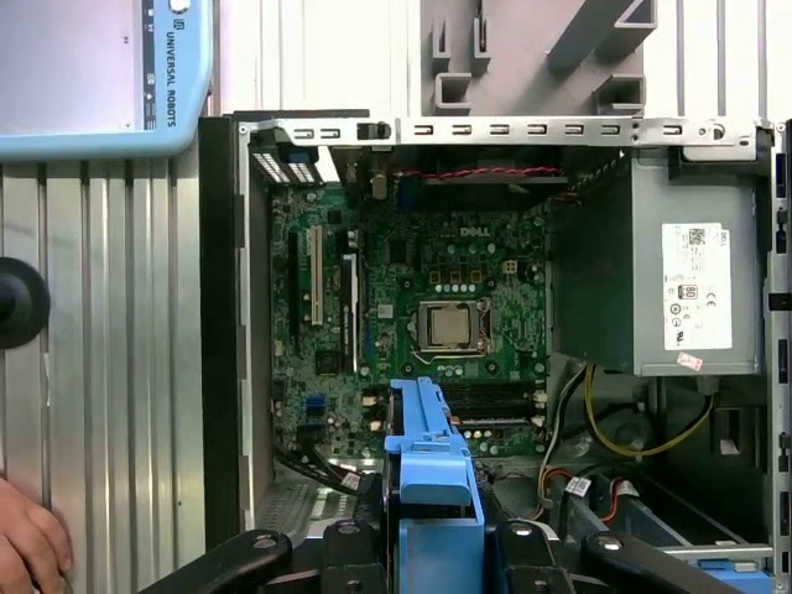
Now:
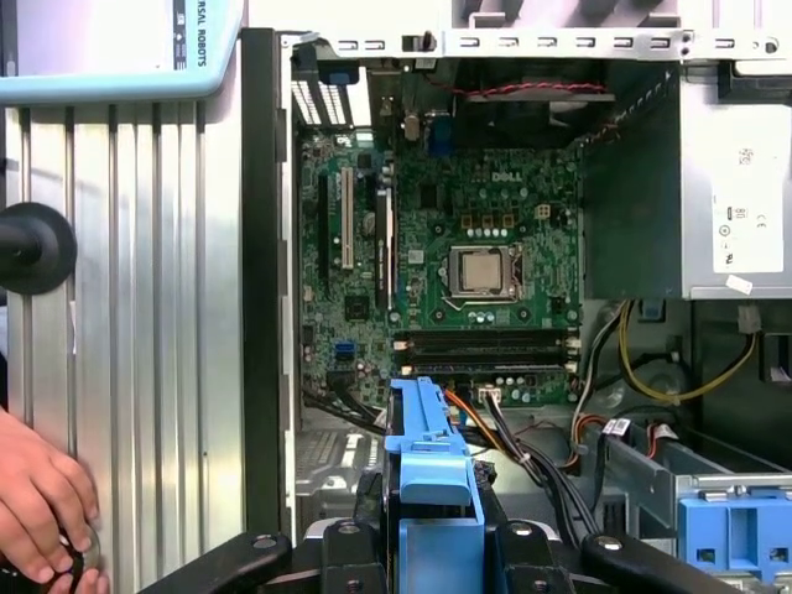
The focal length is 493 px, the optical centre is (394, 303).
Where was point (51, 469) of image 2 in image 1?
[25, 522]
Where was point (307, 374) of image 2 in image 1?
[278, 428]
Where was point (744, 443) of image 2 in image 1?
[704, 499]
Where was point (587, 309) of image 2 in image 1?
[554, 361]
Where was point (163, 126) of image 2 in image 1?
[136, 181]
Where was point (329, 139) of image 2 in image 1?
[299, 195]
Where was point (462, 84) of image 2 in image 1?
[419, 164]
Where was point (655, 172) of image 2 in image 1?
[611, 245]
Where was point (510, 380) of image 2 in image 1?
[478, 433]
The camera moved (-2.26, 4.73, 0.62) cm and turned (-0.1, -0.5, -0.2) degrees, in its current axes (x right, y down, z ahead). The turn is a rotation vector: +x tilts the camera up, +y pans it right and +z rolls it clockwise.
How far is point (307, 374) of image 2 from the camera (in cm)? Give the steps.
Match in image 1: (278, 428)
Lens distortion: small
Corrected for the turn = (278, 428) rotated by (0.1, 0.5, 0.2) degrees = (282, 426)
Disparity in y = 426 − 374 = 52 px
Pixels from centre = 426 − 303 = 123 px
Depth = (focal length × move down − pixels from centre × move ahead) / disparity = (493 × 4.73 − 123 × 0.62) / 52 = (2331.89 − 76.26) / 52 = 2255.63 / 52 = 43.4 cm
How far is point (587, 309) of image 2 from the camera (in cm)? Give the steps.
Match in image 1: (554, 361)
Lens distortion: small
Corrected for the turn = (554, 361) rotated by (0.1, 0.5, 0.2) degrees = (559, 361)
Disparity in y = 361 − 309 = 52 px
Pixels from centre = 361 − 303 = 58 px
Depth = (focal length × move down − pixels from centre × move ahead) / disparity = (493 × 4.73 − 58 × 0.62) / 52 = (2331.89 − 35.96) / 52 = 2295.93 / 52 = 44.2 cm
